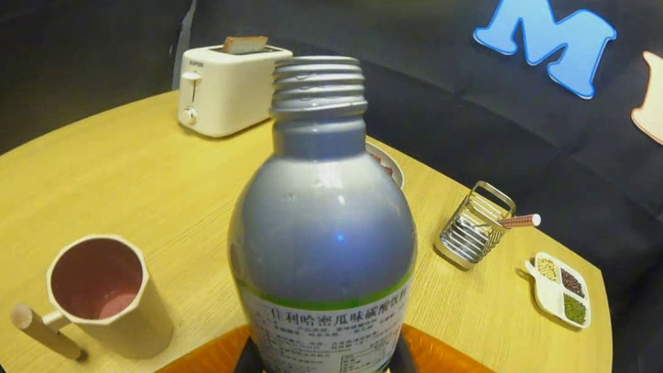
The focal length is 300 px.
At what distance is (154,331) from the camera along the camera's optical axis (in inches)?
7.33

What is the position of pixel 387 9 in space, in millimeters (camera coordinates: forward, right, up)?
(620, 140, 513)

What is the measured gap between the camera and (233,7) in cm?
80.4

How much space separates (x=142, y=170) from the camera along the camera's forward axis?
1.447ft

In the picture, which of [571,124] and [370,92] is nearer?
[571,124]

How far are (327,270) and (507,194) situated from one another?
0.73 meters

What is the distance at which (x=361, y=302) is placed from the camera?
0.08m

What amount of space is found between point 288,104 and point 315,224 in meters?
0.04

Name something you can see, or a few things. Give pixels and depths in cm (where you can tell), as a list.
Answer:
- divided dish [560,290]: 35.0 cm
- white toaster [226,89]: 47.2 cm
- bottle [322,254]: 7.3 cm
- wooden table [139,162]: 45.6 cm
- wire rack [473,226]
- cup [103,300]: 20.4 cm

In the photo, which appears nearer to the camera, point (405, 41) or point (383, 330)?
point (383, 330)

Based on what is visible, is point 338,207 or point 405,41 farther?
point 405,41

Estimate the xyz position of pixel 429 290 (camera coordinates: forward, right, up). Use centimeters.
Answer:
(34.5, 12.6, -14.8)

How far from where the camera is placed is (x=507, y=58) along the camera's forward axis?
0.54m

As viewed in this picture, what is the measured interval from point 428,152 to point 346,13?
47.8 cm

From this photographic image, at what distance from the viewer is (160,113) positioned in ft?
2.07

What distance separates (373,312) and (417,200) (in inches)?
17.28

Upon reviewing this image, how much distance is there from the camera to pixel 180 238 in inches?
13.35

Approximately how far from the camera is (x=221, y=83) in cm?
46.0
